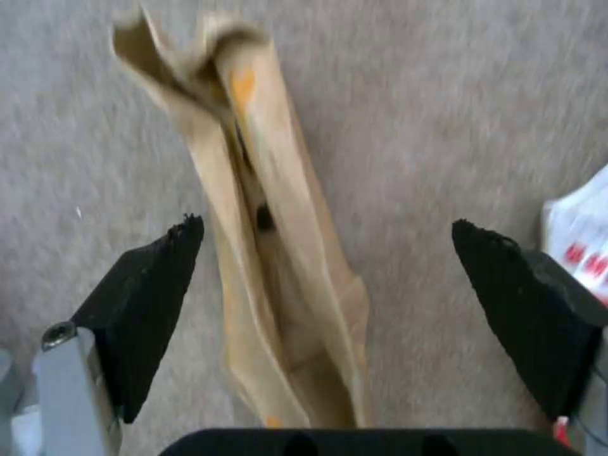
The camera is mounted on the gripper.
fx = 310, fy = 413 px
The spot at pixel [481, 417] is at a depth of 16.5 cm.
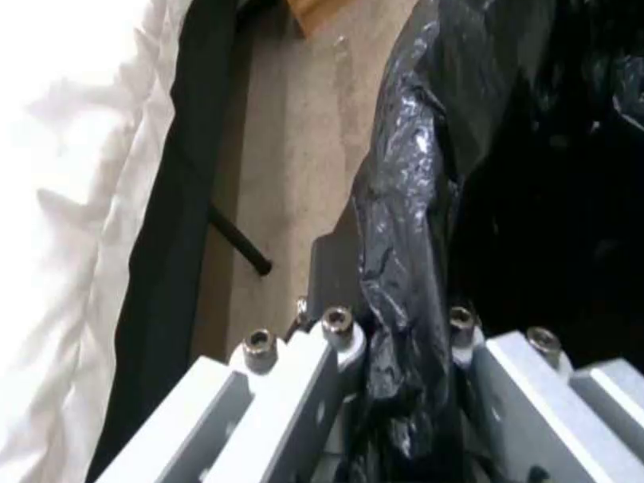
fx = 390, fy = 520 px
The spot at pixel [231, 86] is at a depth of 131.5 cm.
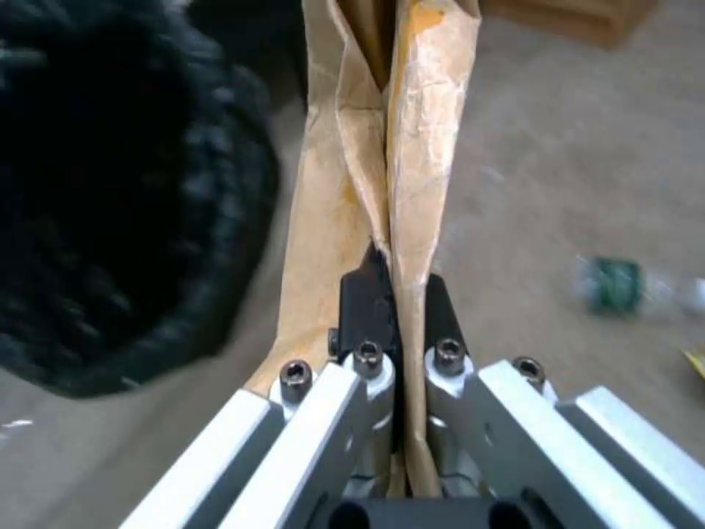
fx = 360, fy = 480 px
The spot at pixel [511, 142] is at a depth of 81.3 cm.
